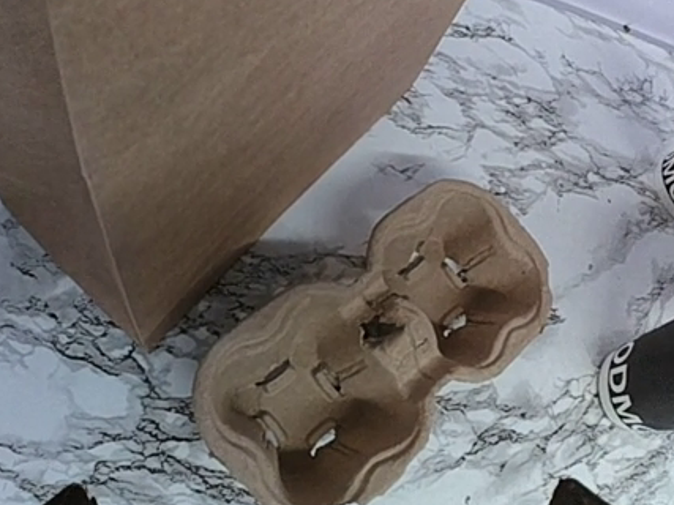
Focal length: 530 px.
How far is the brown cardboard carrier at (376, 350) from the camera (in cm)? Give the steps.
Physical size ≈ 8.6 cm
Endpoints: (322, 283), (432, 419)
Apparent size = √((432 − 322)² + (419 − 283)²) = 175 px
Distance from the camera = focal length × physical size / apparent size = 530 × 8.6 / 175 = 26.0 cm
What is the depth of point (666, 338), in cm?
27.4
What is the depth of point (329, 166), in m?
0.324
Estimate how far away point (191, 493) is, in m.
0.244
